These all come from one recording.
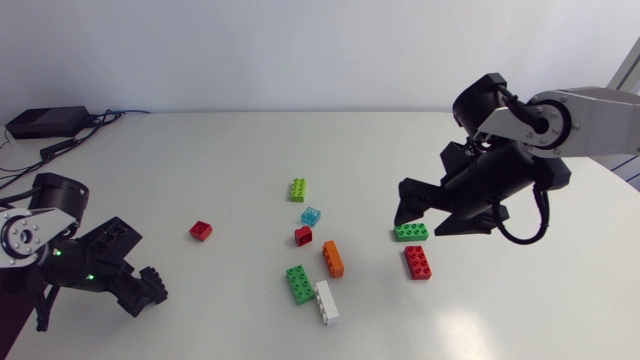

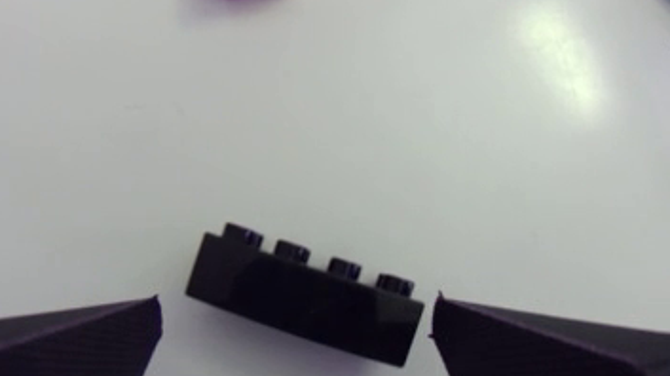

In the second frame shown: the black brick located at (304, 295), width about 0.7 inches
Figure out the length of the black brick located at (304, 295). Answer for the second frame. about 2.5 inches
